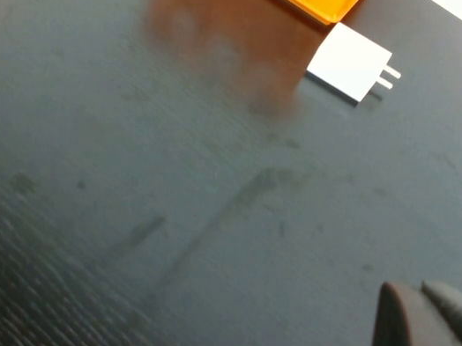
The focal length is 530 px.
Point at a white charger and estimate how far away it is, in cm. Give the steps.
Location: (349, 62)
Opposite edges: (340, 92), (372, 42)
Apparent span = sqrt((372 - 340)^2 + (92 - 42)^2) = 59 px
Real span ≈ 4.8 cm
Depth = focal length * real span / apparent span = 530 * 4.8 / 59 = 43.1 cm
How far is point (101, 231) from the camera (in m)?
0.319
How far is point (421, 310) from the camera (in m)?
0.100
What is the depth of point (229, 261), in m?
0.332
